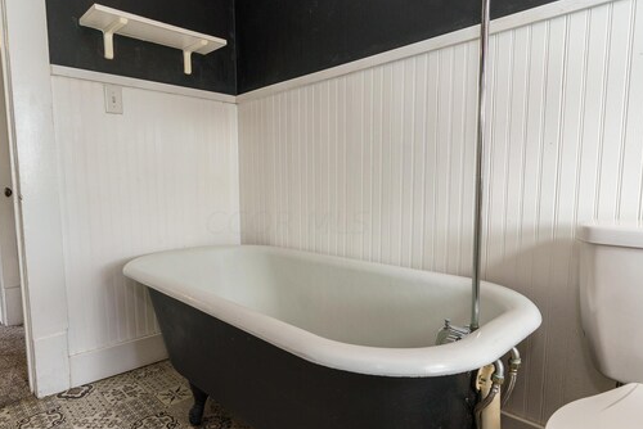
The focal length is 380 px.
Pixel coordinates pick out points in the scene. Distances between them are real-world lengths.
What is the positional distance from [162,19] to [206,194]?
885 millimetres

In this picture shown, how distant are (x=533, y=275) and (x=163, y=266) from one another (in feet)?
4.43

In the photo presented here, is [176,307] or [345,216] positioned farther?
[345,216]

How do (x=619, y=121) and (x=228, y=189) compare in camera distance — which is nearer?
(x=619, y=121)

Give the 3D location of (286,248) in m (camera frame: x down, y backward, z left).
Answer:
(0.16, -1.82, 0.18)

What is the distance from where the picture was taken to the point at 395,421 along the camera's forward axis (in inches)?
29.5

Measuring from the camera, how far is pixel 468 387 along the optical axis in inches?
33.1

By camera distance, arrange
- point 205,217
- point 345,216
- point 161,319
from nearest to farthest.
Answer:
point 161,319 → point 345,216 → point 205,217

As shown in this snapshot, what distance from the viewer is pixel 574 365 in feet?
3.84

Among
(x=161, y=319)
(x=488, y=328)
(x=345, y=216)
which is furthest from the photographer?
(x=345, y=216)

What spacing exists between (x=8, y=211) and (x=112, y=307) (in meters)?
1.16

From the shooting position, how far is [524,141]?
1.22 meters

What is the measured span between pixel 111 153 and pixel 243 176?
0.71 m

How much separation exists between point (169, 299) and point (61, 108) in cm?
97

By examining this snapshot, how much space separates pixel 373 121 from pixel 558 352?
995 millimetres

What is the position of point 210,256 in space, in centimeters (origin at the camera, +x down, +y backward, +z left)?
(20, -177, 54)

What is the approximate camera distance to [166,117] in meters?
1.85

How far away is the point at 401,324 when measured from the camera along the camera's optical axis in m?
1.31

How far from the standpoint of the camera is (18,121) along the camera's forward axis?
1396 millimetres

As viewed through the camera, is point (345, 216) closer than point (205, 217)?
Yes

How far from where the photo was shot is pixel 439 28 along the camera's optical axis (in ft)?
4.48

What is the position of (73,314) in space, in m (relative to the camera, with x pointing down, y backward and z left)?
(0.44, -1.59, 1.10)

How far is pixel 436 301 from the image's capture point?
1.23 metres
